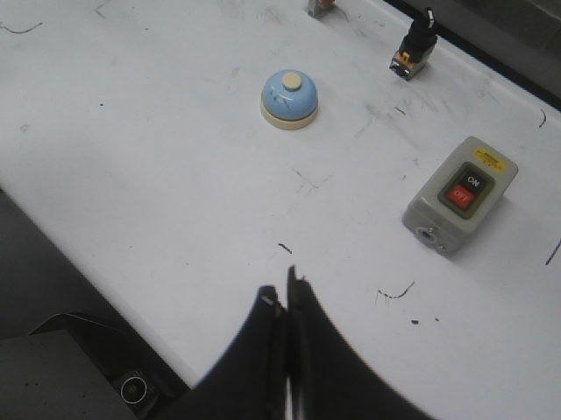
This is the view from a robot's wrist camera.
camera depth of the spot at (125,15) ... 0.514 meters
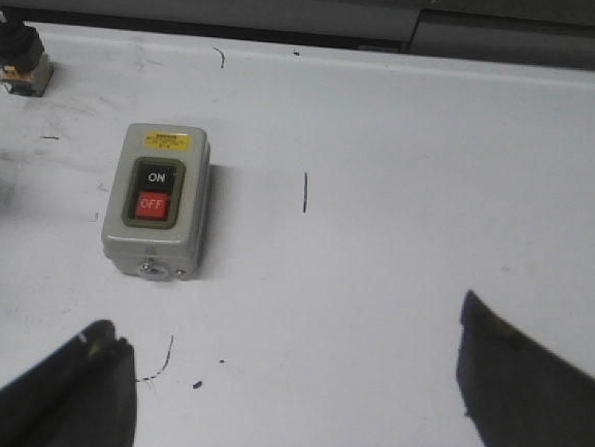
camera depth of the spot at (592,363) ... 0.349 meters
